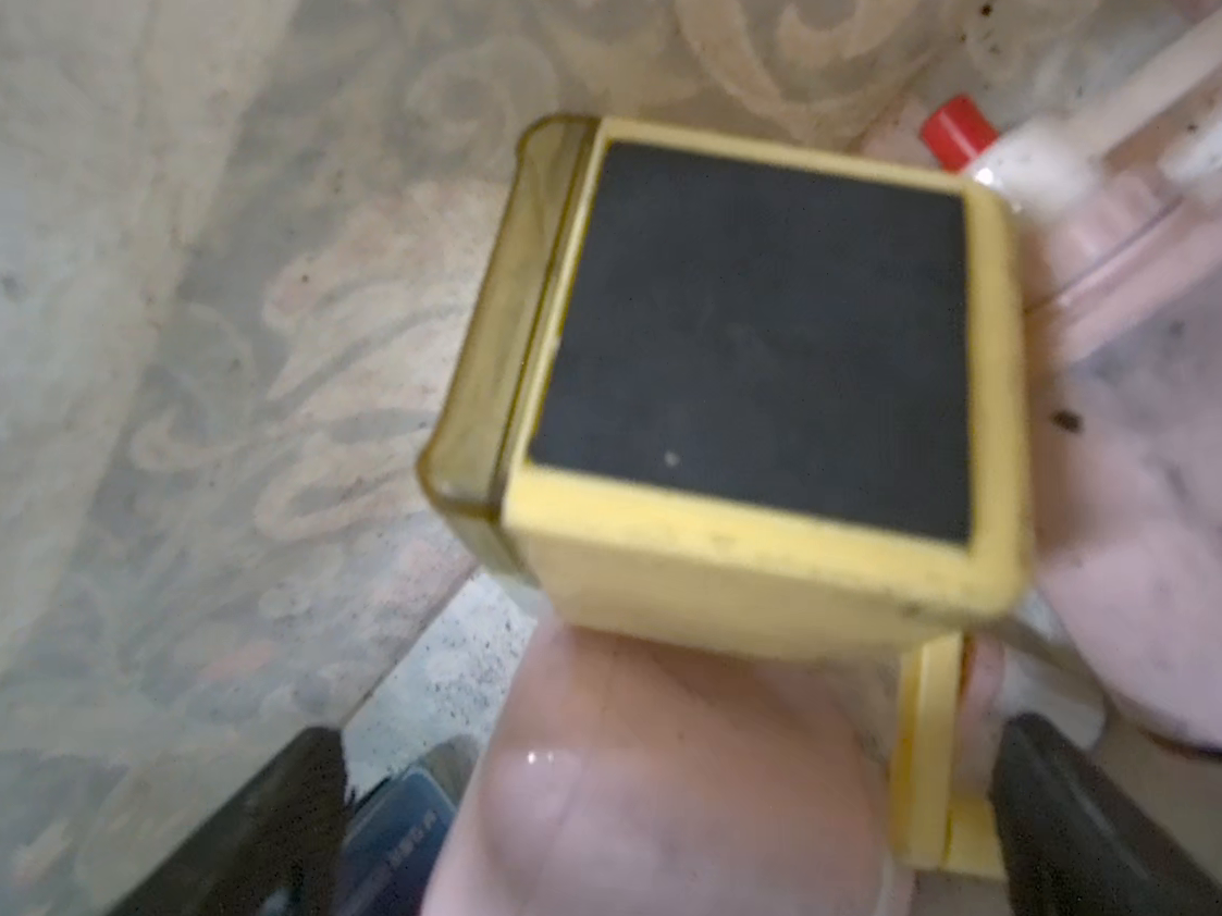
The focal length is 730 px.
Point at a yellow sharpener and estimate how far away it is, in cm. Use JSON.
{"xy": [748, 371], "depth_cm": 7.0}
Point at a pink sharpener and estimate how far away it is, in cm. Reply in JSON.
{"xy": [657, 824], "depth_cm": 11.5}
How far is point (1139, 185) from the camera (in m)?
0.085
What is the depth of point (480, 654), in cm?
19.1
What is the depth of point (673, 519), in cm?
6.5
